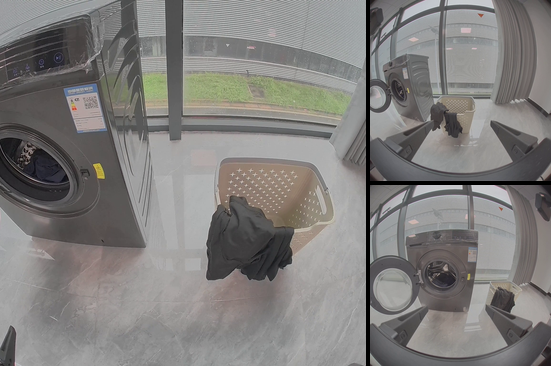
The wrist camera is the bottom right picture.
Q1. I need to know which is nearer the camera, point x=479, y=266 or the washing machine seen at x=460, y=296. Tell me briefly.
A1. the washing machine seen at x=460, y=296

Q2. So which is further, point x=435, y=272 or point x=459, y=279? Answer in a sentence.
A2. It's point x=435, y=272.

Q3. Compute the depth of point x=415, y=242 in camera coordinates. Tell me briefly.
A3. Looks like 0.356 metres.

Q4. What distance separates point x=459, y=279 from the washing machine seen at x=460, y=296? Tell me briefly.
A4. Roughly 0.180 metres.

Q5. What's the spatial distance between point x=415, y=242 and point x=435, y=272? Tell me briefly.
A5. 0.448 metres

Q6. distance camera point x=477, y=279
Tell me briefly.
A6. Around 1.398 metres.

